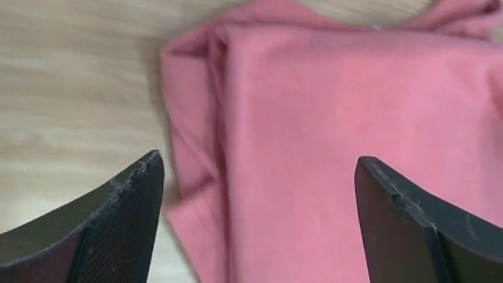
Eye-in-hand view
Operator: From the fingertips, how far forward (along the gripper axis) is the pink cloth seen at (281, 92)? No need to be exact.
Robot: 3 inches
